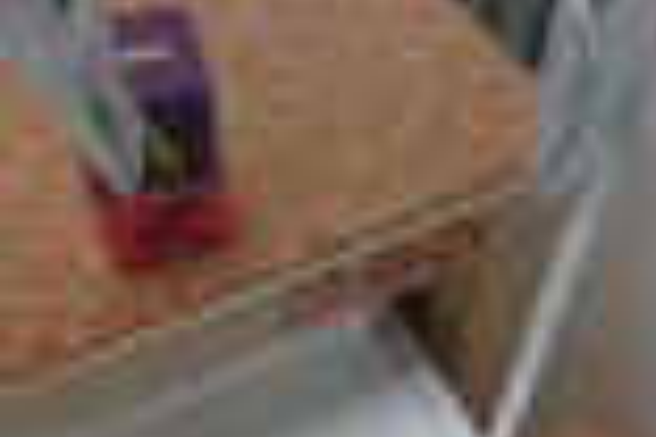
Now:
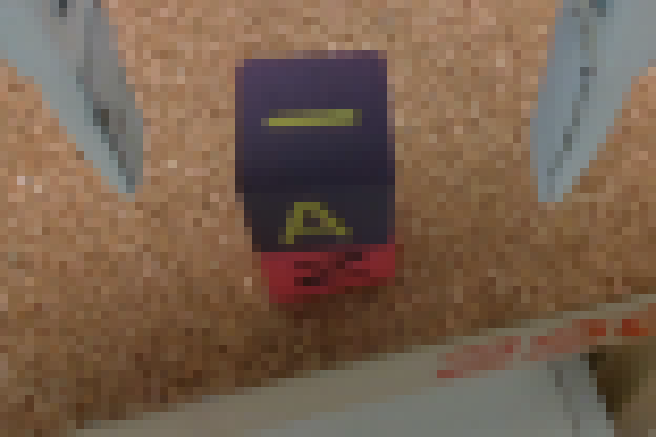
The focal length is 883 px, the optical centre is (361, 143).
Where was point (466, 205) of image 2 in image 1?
[282, 169]
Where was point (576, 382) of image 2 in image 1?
[409, 354]
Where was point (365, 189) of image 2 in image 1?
[191, 103]
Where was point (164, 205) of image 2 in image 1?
out of view
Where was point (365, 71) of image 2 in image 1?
[176, 20]
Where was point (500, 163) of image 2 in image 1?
[305, 134]
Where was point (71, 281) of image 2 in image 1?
out of view
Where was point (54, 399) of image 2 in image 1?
out of view
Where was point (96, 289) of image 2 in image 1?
out of view
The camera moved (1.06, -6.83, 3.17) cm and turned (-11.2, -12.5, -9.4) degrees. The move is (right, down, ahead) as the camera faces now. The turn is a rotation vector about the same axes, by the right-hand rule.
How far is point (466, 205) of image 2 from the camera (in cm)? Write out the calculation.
Match in image 1: (282, 169)
Lens distortion: small
Without the rotation = (282, 169) rotated by (11.2, 12.5, 9.4) degrees = (487, -3)
Parallax in y = -3 - 205 = -208 px
Pixels from centre = -3 - 143 = -146 px
Depth = (focal length * move down - pixels from centre * move ahead) / parallax = (883 * (-6.83) - (-146) * 3.17) / (-208) = (-6030.89 - (-462.82)) / (-208) = -5568.07 / (-208) = 26.8 cm
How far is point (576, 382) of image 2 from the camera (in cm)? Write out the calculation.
Match in image 1: (409, 354)
Lens distortion: small
Without the rotation = (409, 354) rotated by (11.2, 12.5, 9.4) degrees = (581, 202)
Parallax in y = 202 - 382 = -180 px
Pixels from centre = 202 - 143 = 59 px
Depth = (focal length * move down - pixels from centre * move ahead) / parallax = (883 * (-6.83) - 59 * 3.17) / (-180) = (-6030.89 - 187.03) / (-180) = -6217.92 / (-180) = 34.5 cm
